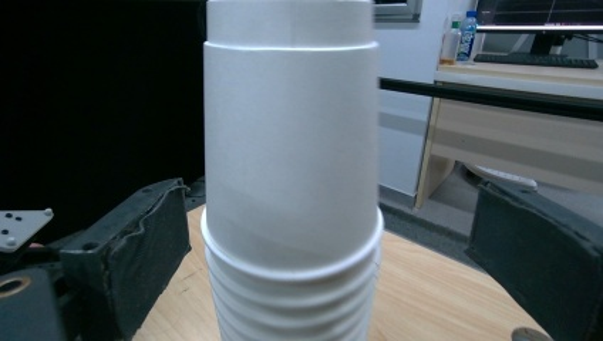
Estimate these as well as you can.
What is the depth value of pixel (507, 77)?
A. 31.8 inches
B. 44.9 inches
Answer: B
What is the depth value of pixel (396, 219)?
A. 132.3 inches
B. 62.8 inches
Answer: B
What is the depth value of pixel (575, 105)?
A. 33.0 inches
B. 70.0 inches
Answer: A
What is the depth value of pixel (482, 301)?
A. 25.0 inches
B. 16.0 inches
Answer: B
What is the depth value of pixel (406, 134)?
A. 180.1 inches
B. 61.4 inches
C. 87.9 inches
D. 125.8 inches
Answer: B
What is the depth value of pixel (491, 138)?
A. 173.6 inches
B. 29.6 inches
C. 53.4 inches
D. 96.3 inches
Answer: C
